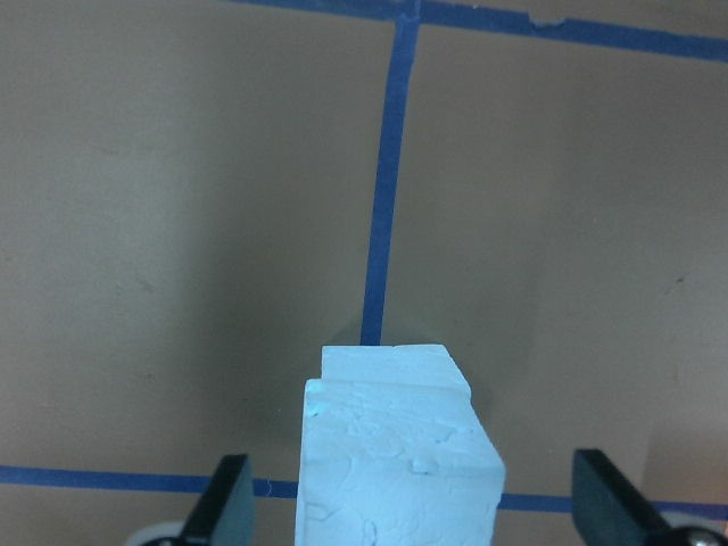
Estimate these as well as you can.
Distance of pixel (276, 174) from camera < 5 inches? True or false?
false
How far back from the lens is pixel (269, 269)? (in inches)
About 10.3 inches from the camera.
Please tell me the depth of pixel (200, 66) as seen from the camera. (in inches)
It's roughly 9.6 inches from the lens.
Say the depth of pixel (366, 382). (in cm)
23.1 centimetres, roughly.
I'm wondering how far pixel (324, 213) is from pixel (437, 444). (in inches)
4.8 inches
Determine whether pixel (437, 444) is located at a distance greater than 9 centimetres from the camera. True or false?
true
